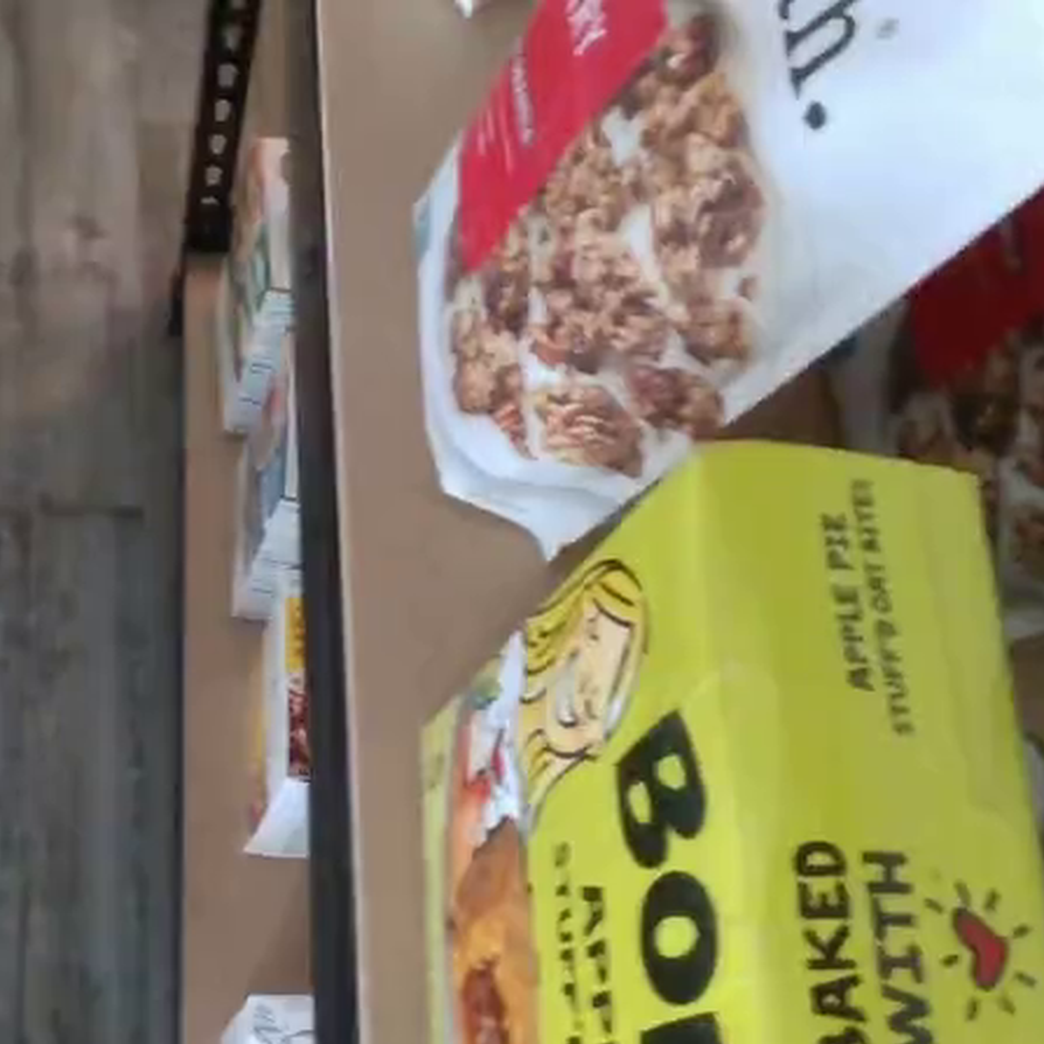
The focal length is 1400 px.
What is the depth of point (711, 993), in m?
0.19
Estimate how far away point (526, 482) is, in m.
0.35
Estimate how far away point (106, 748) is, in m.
1.06
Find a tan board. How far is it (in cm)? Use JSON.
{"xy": [384, 465], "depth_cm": 37.9}
